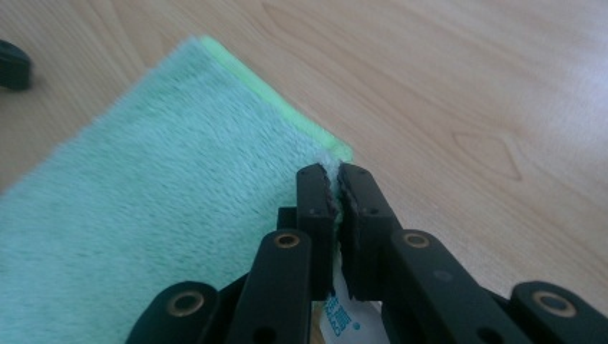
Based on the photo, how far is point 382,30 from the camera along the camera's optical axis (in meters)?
0.163

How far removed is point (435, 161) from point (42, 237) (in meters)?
0.145

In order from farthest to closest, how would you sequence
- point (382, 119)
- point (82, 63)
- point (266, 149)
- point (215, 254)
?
point (82, 63) → point (382, 119) → point (266, 149) → point (215, 254)

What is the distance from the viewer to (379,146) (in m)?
0.135

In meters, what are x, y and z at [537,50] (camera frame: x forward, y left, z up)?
(0.151, -0.114, 0.059)

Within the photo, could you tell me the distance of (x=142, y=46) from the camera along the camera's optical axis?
0.554 ft

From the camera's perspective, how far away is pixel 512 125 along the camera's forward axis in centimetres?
13.5

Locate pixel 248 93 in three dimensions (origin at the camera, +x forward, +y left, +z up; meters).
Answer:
(0.135, 0.024, 0.034)

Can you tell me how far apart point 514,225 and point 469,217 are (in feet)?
0.053

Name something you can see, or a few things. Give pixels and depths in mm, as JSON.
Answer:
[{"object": "small white tag", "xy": [340, 317], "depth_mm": 82}, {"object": "mint-green towel", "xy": [158, 208], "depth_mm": 104}]

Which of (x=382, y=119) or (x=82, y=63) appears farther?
(x=82, y=63)

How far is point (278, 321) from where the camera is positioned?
0.164 feet

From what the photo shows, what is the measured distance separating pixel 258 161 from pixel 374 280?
57mm

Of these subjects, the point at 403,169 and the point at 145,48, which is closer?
the point at 403,169

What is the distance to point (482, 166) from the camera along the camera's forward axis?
0.128 metres

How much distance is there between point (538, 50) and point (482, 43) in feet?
0.085

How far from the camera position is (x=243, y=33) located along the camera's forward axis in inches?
6.60

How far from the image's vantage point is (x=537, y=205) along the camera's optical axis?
0.120m
